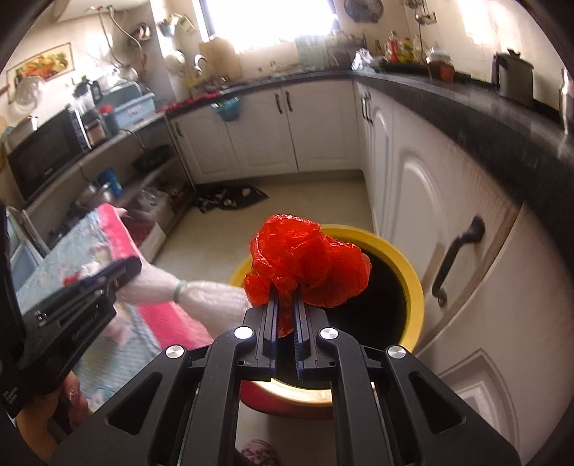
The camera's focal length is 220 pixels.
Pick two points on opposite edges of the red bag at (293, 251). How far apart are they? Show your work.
Real span ~ 6.4 cm
Edges: (272, 215), (325, 307)
Span in pixels = sqrt((325 - 272)**2 + (307 - 215)**2) = 106 px
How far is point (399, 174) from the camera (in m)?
0.416
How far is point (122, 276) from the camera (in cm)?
14.0
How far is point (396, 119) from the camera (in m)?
0.364
